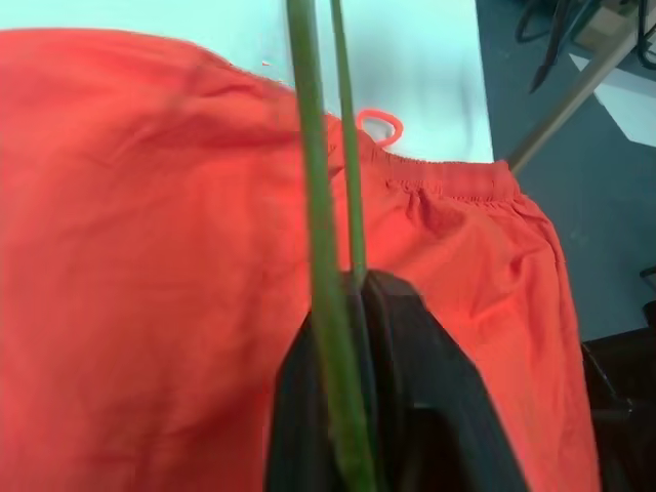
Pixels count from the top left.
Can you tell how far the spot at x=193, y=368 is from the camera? It's about 15.3 cm away.
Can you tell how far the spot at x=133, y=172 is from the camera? It's about 17.8 cm away.
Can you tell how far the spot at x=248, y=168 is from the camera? It's about 20.6 cm away.
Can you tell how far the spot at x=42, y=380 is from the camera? It's about 13.7 cm away.
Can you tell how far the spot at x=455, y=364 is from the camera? It's about 6.5 cm away.
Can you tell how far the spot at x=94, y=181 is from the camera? It's about 16.9 cm away.
